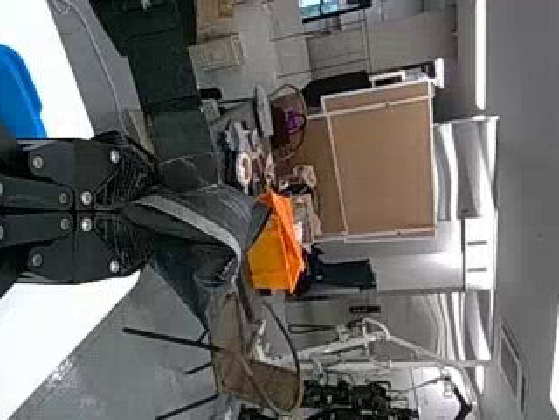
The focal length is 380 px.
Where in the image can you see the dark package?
(205, 231)

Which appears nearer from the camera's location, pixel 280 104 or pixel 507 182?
pixel 280 104

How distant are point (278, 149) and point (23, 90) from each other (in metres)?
2.877

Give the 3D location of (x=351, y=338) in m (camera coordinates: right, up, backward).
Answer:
(0.688, -1.221, -3.601)

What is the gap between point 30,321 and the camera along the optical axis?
52.0 centimetres

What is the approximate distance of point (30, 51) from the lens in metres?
0.564

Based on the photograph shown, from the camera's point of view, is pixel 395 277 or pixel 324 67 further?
pixel 324 67

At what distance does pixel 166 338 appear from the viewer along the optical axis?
71.23 inches

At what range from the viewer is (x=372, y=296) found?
16.551ft

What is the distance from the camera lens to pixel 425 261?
530.0cm

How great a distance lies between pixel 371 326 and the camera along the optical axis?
3.654 metres

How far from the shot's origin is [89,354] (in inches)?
65.27

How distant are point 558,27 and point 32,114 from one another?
404.1 centimetres

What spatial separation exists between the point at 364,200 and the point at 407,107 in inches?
37.13

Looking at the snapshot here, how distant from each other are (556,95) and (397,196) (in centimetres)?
158.3

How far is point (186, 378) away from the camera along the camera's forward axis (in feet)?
7.820

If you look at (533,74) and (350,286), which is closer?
(533,74)

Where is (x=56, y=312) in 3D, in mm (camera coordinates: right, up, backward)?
(-333, -153, -564)
